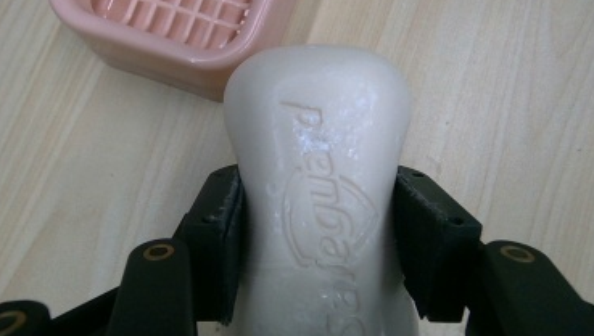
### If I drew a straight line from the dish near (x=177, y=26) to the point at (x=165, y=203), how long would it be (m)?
Approximately 0.08m.

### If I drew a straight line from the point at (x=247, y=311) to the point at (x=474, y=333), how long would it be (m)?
Approximately 0.05m.

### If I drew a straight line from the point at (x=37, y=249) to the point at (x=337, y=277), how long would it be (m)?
Approximately 0.14m.

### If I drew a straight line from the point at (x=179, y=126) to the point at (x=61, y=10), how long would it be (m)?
Approximately 0.06m.

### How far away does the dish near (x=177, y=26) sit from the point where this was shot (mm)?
Approximately 145mm.

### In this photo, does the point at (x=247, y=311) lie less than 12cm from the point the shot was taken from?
Yes.

